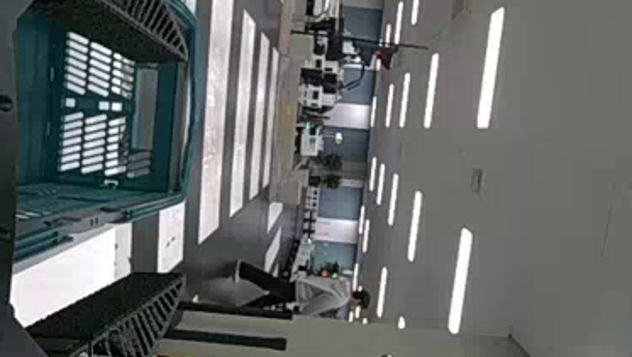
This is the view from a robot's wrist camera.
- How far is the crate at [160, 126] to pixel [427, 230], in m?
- 5.763 metres or so.
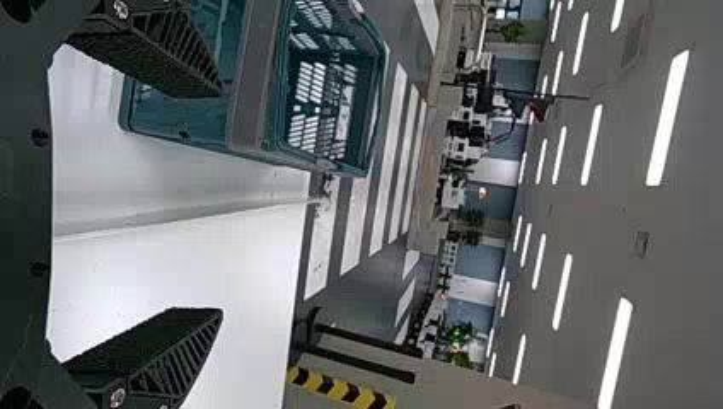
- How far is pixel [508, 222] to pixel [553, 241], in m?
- 6.869 metres or so.
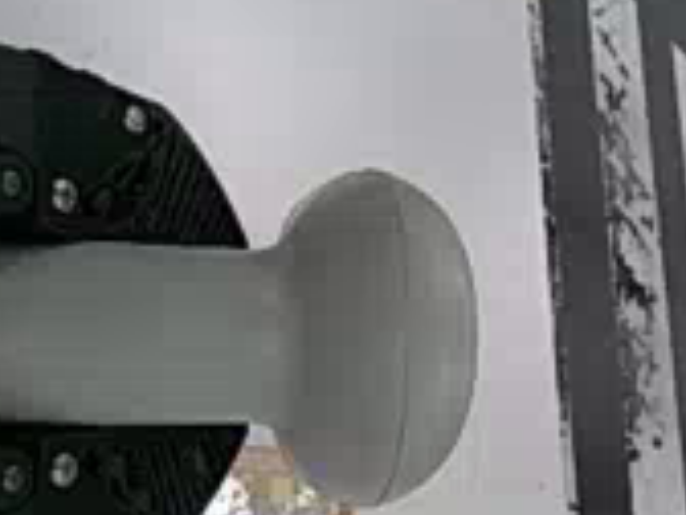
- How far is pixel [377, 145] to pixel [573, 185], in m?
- 2.004 metres or so.
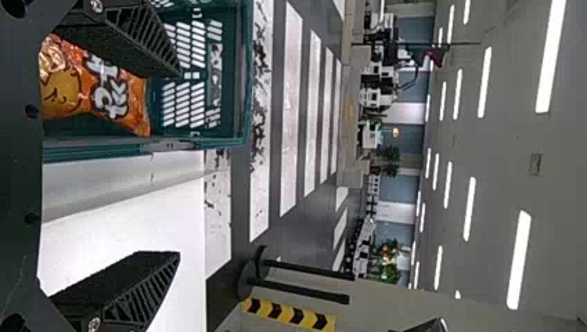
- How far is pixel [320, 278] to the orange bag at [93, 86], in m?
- 3.179 metres or so.
